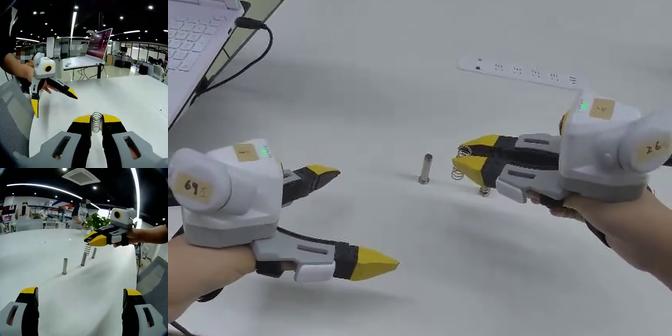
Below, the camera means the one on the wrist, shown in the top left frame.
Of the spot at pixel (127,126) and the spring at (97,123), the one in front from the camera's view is the spring at (97,123).
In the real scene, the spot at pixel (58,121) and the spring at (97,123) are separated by 7.2 inches, point to point.
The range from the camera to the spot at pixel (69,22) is 123.5 inches.
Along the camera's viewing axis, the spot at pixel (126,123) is 8.3 inches out.
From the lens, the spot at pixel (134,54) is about 176.5 inches away.
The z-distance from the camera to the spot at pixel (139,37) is 140.9 inches.
